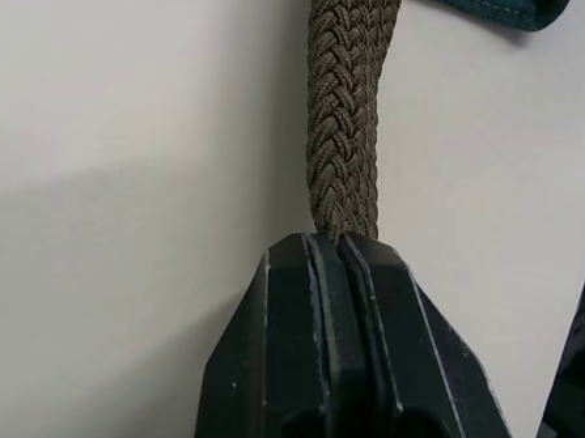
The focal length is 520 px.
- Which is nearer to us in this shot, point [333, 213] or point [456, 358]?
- point [456, 358]
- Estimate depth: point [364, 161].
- 9.9 cm
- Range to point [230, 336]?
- 6.7 cm
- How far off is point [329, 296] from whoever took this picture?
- 7.0 cm
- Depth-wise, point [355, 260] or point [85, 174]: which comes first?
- point [355, 260]
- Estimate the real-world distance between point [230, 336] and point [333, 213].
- 3.5 cm
